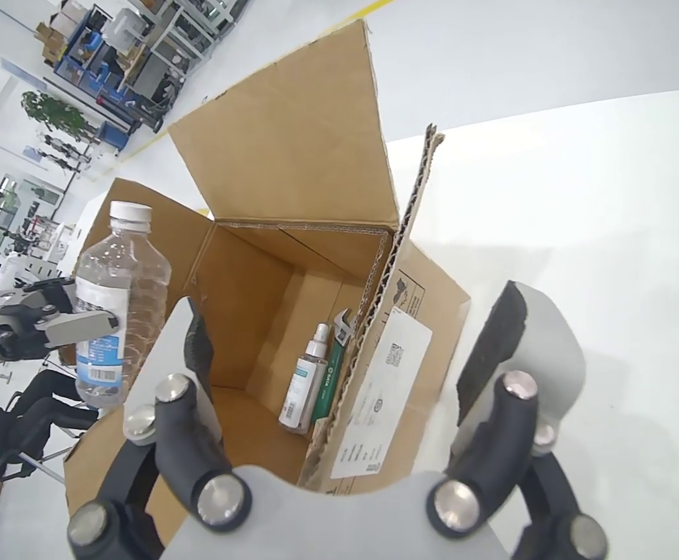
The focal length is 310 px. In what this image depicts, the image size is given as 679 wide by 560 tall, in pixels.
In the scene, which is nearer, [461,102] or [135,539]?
[135,539]

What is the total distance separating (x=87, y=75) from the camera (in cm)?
417.4

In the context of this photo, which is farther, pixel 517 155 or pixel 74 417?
pixel 74 417

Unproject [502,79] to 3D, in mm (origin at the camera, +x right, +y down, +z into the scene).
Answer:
(657, -815, 1221)

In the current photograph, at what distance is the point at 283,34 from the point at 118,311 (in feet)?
11.346

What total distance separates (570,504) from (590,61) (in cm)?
151.3

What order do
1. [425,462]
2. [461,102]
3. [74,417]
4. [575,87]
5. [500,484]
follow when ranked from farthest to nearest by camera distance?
[74,417] → [461,102] → [575,87] → [425,462] → [500,484]

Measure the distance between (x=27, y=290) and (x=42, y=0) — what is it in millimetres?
6498

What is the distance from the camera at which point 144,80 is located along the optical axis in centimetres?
416.0

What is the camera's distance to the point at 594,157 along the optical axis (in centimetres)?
29.6

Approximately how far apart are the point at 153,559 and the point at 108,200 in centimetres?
37.0

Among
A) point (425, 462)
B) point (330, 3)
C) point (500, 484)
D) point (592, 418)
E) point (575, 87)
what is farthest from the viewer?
point (330, 3)

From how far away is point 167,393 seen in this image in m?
0.079

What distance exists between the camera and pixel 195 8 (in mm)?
3789

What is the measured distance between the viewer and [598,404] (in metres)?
0.230

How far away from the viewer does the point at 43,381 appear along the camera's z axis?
2.017 metres

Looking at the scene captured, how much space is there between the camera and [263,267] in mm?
451

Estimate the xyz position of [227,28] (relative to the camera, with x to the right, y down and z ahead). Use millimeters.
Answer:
(-1503, -3344, 4099)

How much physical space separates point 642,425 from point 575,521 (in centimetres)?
23.3

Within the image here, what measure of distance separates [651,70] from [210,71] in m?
4.407

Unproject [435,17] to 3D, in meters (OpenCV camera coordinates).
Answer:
(0.511, -1.414, 1.626)

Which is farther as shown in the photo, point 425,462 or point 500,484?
point 425,462

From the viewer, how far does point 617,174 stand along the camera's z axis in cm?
27.8
